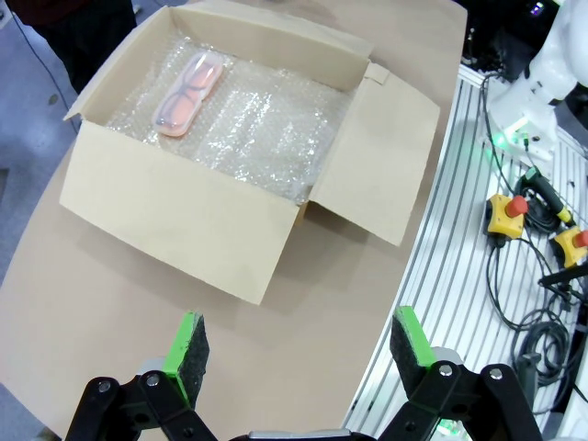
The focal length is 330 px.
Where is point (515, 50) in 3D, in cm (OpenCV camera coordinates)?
(161.6, -127.5, 179.0)

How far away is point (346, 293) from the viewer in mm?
443

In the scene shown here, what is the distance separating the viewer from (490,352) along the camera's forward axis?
1.846ft

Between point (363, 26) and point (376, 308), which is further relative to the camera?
point (363, 26)

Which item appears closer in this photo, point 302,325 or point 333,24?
point 302,325

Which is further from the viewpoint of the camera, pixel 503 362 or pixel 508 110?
pixel 508 110

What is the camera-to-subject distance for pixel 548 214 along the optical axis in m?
0.64

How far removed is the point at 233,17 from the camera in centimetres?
46.2

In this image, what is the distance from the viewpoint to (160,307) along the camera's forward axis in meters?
0.42

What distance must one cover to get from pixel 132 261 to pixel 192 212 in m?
0.14

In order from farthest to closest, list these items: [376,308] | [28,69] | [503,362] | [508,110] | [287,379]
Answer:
1. [28,69]
2. [508,110]
3. [503,362]
4. [376,308]
5. [287,379]

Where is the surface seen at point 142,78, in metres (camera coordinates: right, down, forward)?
(-0.258, -0.252, 0.493)

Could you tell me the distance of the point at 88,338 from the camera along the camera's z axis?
40.0 centimetres

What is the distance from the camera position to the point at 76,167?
1.303 ft

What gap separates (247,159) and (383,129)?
0.20 metres

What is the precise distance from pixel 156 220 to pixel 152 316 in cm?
13.7

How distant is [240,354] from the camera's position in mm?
412

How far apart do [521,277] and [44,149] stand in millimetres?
2070

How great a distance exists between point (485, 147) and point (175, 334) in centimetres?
76.6

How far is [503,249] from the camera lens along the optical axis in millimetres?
631

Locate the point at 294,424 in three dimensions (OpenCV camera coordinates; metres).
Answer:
(0.001, 0.265, 0.388)

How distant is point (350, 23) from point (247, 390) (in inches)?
26.89

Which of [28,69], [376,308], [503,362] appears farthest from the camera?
[28,69]
